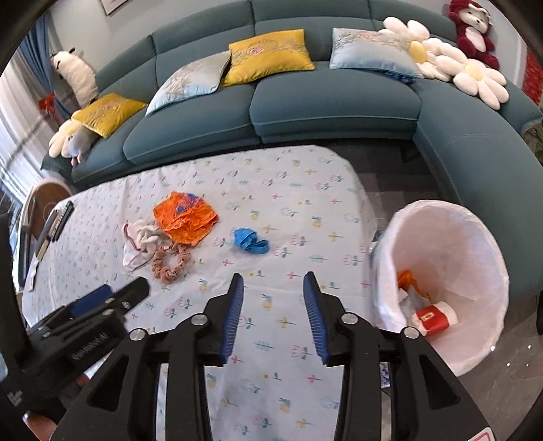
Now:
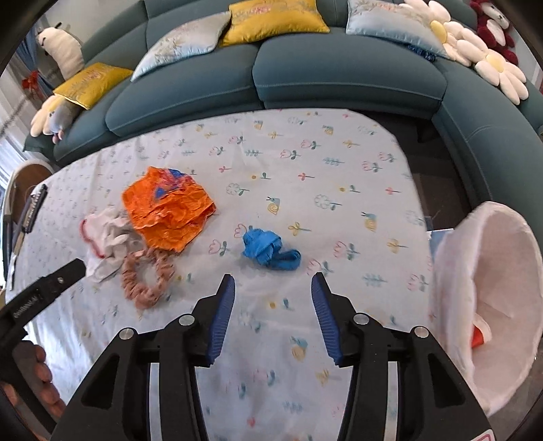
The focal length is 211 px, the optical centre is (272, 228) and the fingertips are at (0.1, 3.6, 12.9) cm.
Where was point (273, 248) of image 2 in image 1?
[252, 239]
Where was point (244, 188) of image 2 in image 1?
[237, 205]
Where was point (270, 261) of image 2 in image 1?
[249, 246]
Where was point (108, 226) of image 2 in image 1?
[142, 231]
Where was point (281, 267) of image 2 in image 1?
[258, 251]
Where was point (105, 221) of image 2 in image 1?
[138, 228]
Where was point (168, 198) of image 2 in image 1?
[187, 212]
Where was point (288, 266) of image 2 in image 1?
[262, 251]
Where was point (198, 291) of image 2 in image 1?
[206, 269]
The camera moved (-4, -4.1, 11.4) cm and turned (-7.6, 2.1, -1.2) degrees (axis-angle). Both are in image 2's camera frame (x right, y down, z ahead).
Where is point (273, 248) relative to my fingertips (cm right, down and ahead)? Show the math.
Same point in image 1: (252, 239)
Lens distortion: small
Corrected for the turn = (252, 239) rotated by (7.6, -2.1, 1.2) degrees = (244, 210)
Parallax in y = 210 - 248 = -38 px
Pixels from centre = 210 - 228 = -18 px
Depth = (focal length * move down - pixels from centre * move ahead) / parallax = (211 * (-4.1) - (-18) * 11.4) / (-38) = (-865.1 - (-205.2)) / (-38) = -659.9 / (-38) = 17.4 cm
Right of the camera = (x - centre x) * depth / focal length = (273 - 272) * 17.4 / 211 = 0.1 cm
Down from the camera = (y - centre y) * depth / focal length = (248 - 228) * 17.4 / 211 = 1.6 cm
From the fingertips = (right, down, depth) - fingertips = (0.1, 1.6, 17.4) - (0.1, 3.6, 12.9) = (0.0, -2.0, 4.5) cm
Between the fingers? no
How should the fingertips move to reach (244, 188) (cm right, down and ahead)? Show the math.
Same point in image 1: (237, 205)
Lens distortion: small
Corrected for the turn = (237, 205) rotated by (7.6, -2.1, 1.2) degrees = (229, 175)
Parallax in x = 229 - 244 = -15 px
Pixels from centre = 229 - 272 = -43 px
Depth = (focal length * move right - pixels from centre * move ahead) / parallax = (211 * (-4) - (-43) * 11.4) / (-15) = (-844 - (-490.2)) / (-15) = -353.8 / (-15) = 23.6 cm
Right of the camera = (x - centre x) * depth / focal length = (244 - 272) * 23.6 / 211 = -3.1 cm
Down from the camera = (y - centre y) * depth / focal length = (188 - 228) * 23.6 / 211 = -4.5 cm
From the fingertips = (right, down, depth) - fingertips = (-3.1, -4.5, 23.6) - (0.1, 3.6, 12.9) = (-3.2, -8.1, 10.7) cm
Between the fingers? no
